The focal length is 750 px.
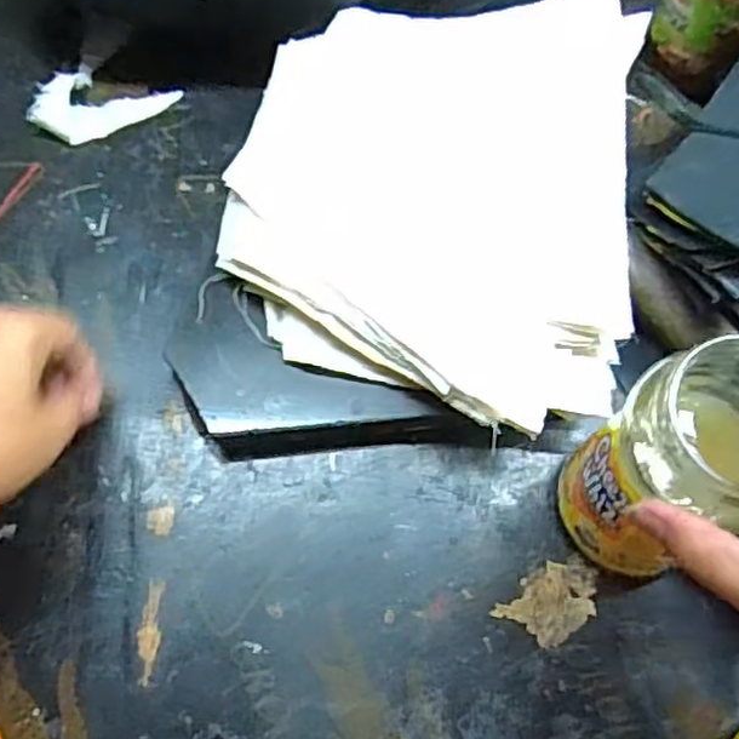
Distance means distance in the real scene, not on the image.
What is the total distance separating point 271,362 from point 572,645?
0.213 meters

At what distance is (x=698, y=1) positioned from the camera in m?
0.477

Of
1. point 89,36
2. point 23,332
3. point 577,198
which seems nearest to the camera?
point 23,332

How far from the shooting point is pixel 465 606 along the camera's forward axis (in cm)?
37.5

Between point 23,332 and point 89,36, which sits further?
point 89,36

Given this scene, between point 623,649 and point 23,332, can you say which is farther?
point 623,649

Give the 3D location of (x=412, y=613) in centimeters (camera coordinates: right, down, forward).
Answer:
(2.2, 12.5, 37.1)

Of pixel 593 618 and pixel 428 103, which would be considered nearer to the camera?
pixel 593 618

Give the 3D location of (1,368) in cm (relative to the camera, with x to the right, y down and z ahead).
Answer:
(-15.0, 0.1, 30.7)

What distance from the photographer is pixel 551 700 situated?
35.9cm

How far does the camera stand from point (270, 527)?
0.383 m

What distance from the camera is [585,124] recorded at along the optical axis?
0.431 meters

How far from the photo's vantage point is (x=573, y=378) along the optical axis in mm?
395

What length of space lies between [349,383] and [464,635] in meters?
0.142

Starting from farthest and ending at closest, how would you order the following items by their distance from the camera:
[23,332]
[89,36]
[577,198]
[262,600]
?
[89,36], [577,198], [262,600], [23,332]

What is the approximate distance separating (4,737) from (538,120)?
0.416 meters

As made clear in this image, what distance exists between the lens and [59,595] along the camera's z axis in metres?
0.361

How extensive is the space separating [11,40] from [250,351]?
27.1 cm

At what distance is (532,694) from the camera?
35.9cm

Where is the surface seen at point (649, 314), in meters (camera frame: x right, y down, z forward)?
(0.156, -0.028, 0.435)

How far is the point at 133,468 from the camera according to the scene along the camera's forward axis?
39.2 centimetres

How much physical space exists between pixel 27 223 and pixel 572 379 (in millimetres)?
319

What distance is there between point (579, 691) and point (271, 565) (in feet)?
0.550
